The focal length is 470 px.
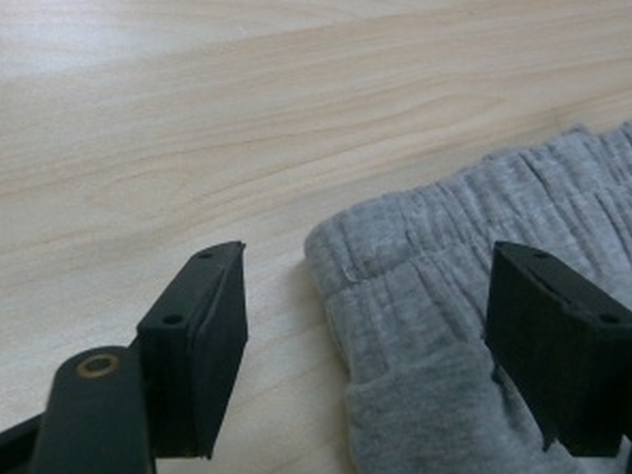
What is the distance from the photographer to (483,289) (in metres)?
0.108

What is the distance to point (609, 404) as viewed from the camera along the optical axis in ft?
0.218

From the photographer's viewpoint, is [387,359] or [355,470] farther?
[355,470]

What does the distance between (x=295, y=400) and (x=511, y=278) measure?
2.85 inches

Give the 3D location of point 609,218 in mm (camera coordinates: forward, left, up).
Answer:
(138, -90, 6)

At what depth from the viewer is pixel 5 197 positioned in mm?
136

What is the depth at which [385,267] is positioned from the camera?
11.3 centimetres

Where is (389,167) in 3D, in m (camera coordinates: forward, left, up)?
(0.167, -0.027, 0.025)

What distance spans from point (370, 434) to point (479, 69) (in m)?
0.161

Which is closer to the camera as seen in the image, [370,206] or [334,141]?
[370,206]

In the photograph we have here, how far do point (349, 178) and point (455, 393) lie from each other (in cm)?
8.7

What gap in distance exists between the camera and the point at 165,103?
0.158m

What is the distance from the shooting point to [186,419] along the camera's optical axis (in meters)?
0.071

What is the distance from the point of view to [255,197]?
5.98 inches

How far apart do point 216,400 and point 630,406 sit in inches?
2.57

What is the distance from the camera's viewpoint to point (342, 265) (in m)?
0.114

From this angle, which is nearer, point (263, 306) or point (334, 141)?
point (263, 306)

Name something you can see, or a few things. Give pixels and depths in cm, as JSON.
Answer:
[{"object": "waistband", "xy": [541, 218], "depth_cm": 13.1}]
